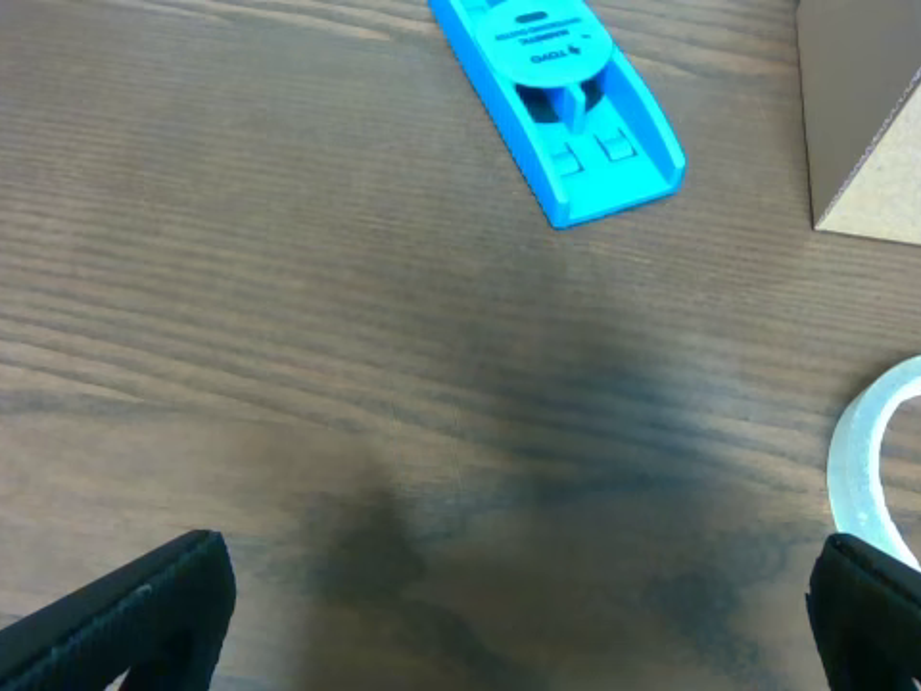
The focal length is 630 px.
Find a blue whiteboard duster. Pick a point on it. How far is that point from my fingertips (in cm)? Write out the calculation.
Where the fingertips would meet: at (510, 567), depth ~ 9.5 cm
Blue whiteboard duster: at (557, 83), depth ~ 22.6 cm
Ahead = object depth - fingertip depth = 22.6 - 9.5 = 13.1 cm
Right of the fingertips ~ 1.6 cm
Down from the fingertips ~ -12.9 cm
Straight-line distance = sqrt(ahead**2 + right**2 + down**2) = sqrt(13.1**2 + 1.6**2 + (-12.9)**2) = 18.5 cm
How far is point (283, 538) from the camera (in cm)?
17.1
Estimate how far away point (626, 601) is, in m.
0.17
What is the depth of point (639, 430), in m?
0.19
